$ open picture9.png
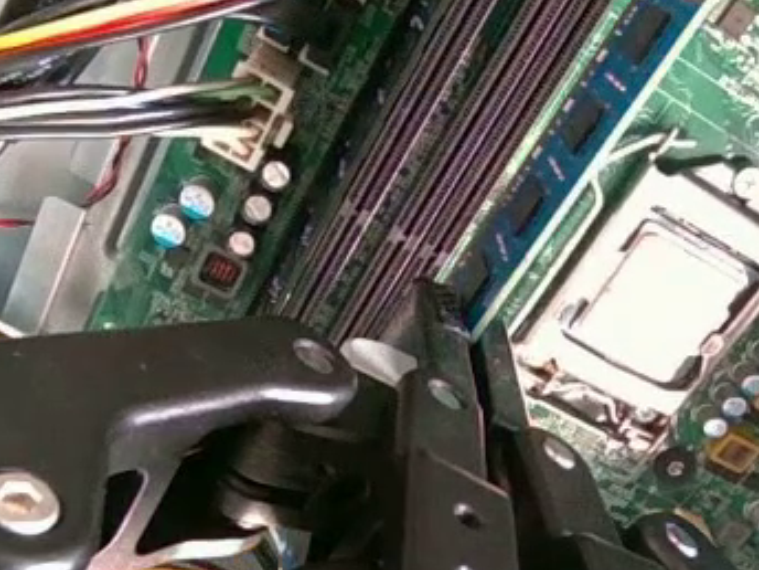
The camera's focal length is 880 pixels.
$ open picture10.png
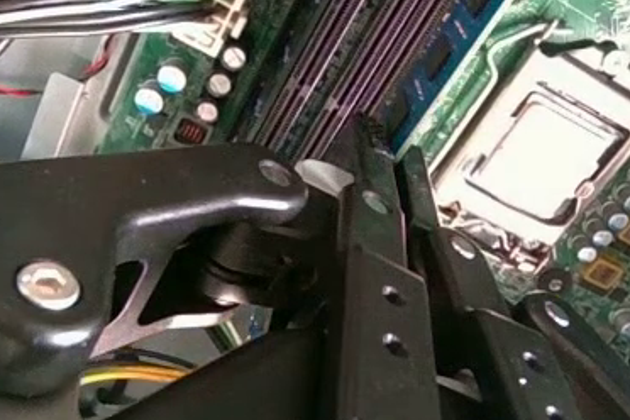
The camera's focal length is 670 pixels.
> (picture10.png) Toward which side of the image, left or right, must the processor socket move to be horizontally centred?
left
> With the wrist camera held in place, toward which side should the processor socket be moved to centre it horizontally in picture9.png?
left
